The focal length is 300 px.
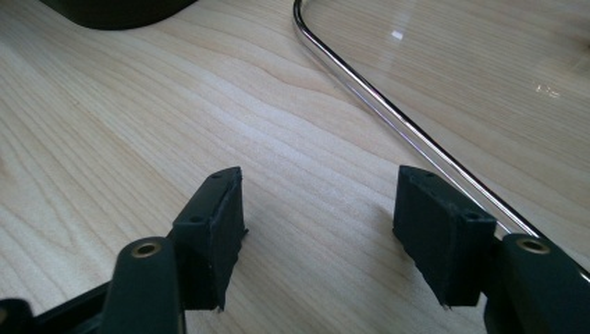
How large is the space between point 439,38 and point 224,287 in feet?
0.532

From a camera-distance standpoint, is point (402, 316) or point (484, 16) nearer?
point (402, 316)

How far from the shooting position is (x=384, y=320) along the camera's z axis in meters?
0.091

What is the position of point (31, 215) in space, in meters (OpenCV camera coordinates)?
(-0.096, 0.018, 0.109)

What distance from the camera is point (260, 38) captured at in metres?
0.161

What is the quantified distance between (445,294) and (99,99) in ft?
0.508

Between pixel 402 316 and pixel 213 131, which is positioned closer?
pixel 402 316

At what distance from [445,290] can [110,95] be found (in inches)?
6.01

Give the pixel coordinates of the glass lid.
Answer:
(445, 63)

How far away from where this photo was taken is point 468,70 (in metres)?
0.148

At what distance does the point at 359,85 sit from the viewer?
141 millimetres

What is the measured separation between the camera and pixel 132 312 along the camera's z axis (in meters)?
0.046

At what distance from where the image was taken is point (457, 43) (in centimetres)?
15.8

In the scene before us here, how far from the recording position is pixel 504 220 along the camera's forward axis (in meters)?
0.107

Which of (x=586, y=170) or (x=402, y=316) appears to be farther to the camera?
(x=586, y=170)

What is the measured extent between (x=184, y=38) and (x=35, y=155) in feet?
0.291

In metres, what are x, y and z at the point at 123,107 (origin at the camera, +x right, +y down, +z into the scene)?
(-0.077, -0.027, 0.136)

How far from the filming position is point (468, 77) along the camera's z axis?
0.477ft
